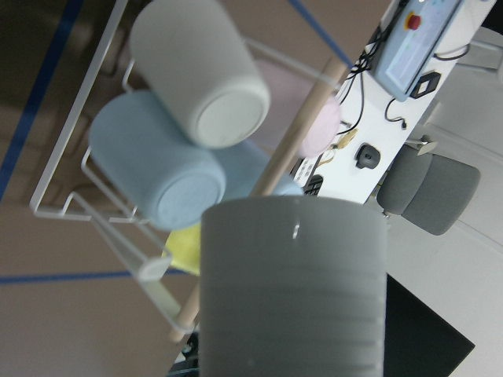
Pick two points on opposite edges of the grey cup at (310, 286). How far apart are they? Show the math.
Real size ≈ 6.3 cm
Edges: (201, 286), (385, 286)
Size in pixels = 385 - 201 = 184 px
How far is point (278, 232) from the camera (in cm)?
10.7
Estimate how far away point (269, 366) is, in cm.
10.4
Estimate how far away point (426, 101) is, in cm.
111.1
